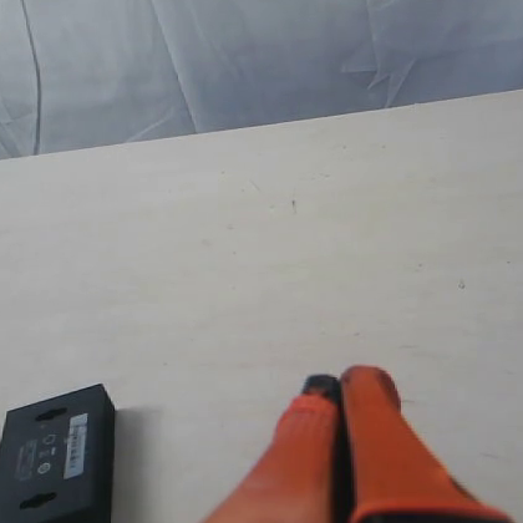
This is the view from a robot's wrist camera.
The box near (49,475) lies roughly 242 mm from the fingertips.
